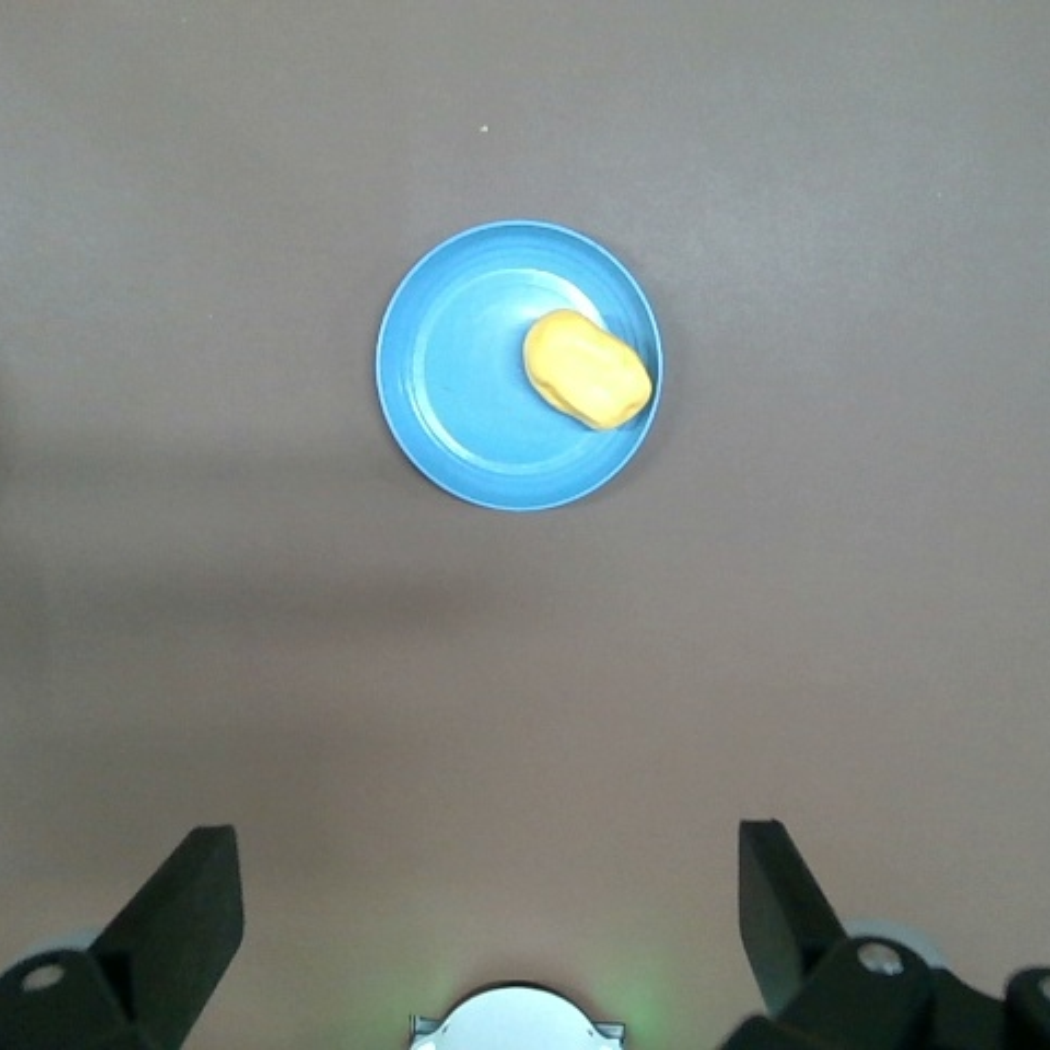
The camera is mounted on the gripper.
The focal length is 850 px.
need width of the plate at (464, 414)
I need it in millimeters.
198

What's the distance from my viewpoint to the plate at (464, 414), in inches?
23.9

